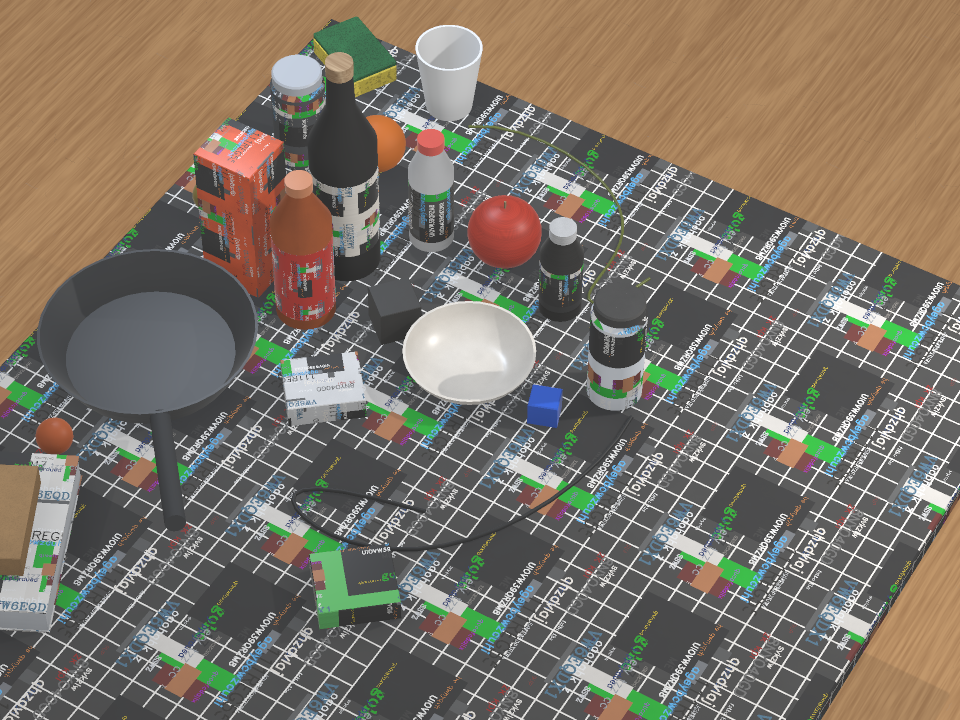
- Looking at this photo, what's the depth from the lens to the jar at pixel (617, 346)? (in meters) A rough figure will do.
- The camera sees the jar at pixel (617, 346) at a depth of 2.9 m.
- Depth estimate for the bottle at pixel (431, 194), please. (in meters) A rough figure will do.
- The bottle at pixel (431, 194) has a depth from the camera of 3.1 m.
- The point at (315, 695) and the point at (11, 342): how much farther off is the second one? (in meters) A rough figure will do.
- From the viewpoint, the point at (11, 342) is farther than the point at (315, 695) by approximately 1.4 m.
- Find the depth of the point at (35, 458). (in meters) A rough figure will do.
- The point at (35, 458) appears at a camera distance of 2.9 m.
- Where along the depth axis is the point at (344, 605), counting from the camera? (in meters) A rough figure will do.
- The z-distance from the camera to the point at (344, 605) is 2.8 m.
